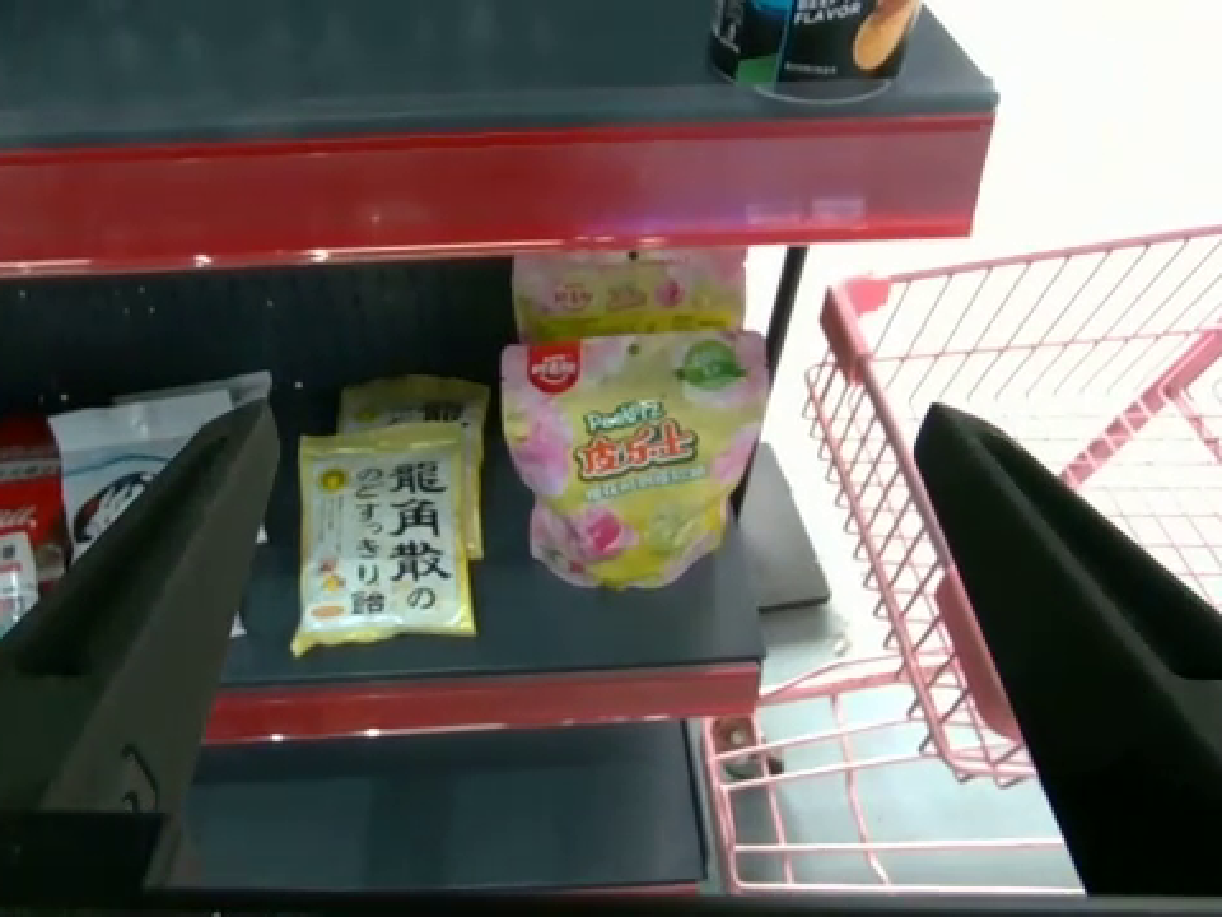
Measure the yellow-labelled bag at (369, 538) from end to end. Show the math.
Actual size: about 12.5 cm
Opposite edges: (300, 543), (463, 533)
Apparent size = sqrt((463 - 300)^2 + (543 - 533)^2) = 163 px
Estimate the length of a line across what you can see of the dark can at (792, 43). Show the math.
Actual size: about 6.1 cm
Opposite edges: (711, 43), (905, 43)
Apparent size = 905 - 711 = 194 px
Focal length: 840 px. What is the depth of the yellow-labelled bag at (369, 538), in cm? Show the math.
Distance = focal length * actual size / apparent size = 840 * 12.5 / 163 = 64.4 cm
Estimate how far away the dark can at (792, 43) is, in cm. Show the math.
Distance = focal length * actual size / apparent size = 840 * 6.1 / 194 = 26.4 cm
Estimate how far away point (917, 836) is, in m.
1.03
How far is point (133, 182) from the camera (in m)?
0.27
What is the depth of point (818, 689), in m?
0.97
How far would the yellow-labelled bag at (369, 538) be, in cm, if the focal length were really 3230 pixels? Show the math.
Distance = focal length * actual size / apparent size = 3230 * 12.5 / 163 = 247.7 cm
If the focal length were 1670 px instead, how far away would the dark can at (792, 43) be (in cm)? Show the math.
Distance = focal length * actual size / apparent size = 1670 * 6.1 / 194 = 52.5 cm
